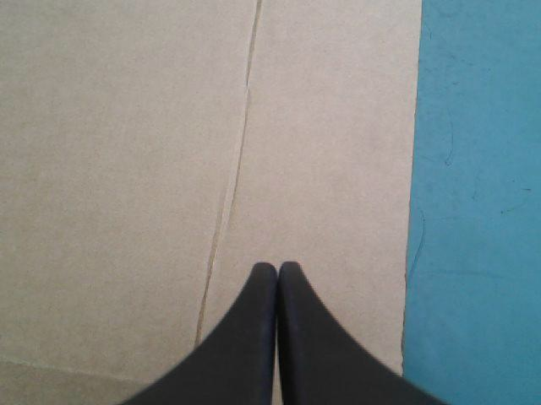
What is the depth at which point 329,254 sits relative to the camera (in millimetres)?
223

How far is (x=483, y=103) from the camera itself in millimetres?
242

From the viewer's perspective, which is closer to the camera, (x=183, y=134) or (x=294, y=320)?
(x=294, y=320)

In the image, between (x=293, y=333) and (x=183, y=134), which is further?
(x=183, y=134)

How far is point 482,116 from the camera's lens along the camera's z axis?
0.239m

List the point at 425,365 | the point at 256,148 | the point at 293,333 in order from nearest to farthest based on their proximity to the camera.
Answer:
the point at 293,333 < the point at 425,365 < the point at 256,148

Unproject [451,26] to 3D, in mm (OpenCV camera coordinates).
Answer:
(111, -96, 258)

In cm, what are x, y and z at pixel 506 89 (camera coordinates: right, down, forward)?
(13.7, -5.4, 24.3)

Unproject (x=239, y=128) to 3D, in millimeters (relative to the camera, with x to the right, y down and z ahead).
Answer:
(-18, -32, 248)

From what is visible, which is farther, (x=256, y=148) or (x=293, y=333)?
(x=256, y=148)

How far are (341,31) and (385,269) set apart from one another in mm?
147

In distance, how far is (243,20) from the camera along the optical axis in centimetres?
27.0

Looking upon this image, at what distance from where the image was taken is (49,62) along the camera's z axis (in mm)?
272

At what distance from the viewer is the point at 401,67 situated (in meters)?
0.252

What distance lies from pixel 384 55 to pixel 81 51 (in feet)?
0.630

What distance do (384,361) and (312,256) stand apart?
6.1 centimetres

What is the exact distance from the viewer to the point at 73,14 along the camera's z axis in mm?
282

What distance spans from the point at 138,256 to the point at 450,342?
0.168 meters

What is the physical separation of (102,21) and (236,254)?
180 millimetres

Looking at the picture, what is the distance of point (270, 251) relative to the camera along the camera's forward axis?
0.742ft

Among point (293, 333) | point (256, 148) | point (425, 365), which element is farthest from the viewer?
point (256, 148)

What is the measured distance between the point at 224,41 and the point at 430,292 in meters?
0.190

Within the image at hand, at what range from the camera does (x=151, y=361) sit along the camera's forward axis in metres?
0.215
